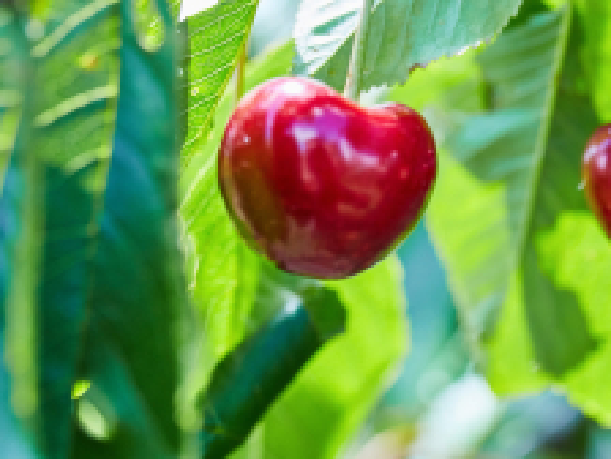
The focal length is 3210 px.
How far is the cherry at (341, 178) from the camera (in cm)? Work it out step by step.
Opposite edges: (217, 178), (436, 178)
True size ≈ 2.6 cm
Apparent size = 436 − 217 = 219 px
Depth = focal length × true size ÷ apparent size = 3210 × 2.6 ÷ 219 = 38.1 cm
